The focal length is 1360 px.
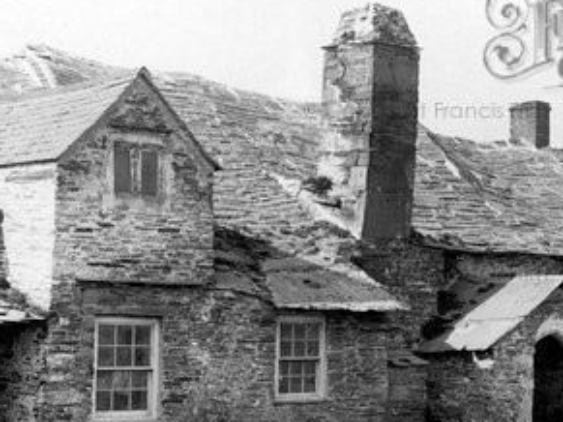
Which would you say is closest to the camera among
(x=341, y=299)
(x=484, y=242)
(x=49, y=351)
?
(x=49, y=351)

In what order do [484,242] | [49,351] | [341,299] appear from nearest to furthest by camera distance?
[49,351]
[341,299]
[484,242]

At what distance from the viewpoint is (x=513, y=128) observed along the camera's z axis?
41.2m

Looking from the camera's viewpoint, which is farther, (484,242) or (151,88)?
(484,242)

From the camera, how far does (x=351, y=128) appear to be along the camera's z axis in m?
28.5

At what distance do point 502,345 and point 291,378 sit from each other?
476cm

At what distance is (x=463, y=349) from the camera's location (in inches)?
1073

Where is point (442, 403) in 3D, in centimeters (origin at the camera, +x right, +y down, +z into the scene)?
(319, 384, 2729)

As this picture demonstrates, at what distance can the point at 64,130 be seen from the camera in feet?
72.8

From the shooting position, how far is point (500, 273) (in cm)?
3101

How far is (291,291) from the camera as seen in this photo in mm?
24497

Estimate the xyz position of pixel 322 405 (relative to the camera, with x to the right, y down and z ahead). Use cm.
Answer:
(74, 355, 2481)

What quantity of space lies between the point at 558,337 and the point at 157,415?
31.2 ft

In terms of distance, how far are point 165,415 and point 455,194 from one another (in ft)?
40.5

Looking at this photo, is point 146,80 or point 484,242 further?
point 484,242

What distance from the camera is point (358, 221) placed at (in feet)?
91.6

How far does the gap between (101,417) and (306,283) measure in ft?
16.9

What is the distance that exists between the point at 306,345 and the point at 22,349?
5700 mm

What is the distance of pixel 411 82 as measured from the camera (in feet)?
95.4

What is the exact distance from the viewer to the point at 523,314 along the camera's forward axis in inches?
1067

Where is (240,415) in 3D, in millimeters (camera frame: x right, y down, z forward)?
(-701, 3550, 23544)

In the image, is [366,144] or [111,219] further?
[366,144]

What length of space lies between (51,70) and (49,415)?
9481 millimetres
